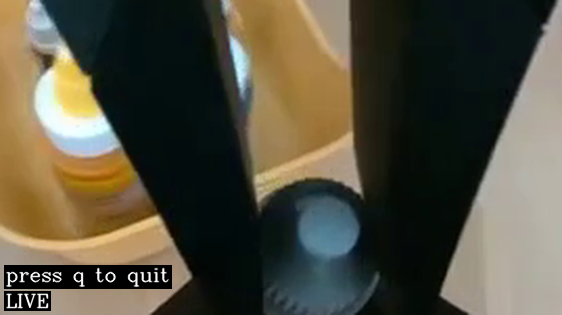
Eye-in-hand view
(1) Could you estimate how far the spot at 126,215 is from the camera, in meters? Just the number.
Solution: 0.236
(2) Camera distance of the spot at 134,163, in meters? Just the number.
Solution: 0.063
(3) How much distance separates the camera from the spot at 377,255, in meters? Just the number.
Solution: 0.077
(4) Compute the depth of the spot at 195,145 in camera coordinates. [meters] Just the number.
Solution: 0.063
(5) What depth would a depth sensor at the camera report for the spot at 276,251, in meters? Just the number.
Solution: 0.078
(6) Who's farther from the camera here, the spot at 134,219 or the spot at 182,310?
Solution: spot at 134,219
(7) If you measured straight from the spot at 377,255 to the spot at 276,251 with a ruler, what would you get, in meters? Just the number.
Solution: 0.011
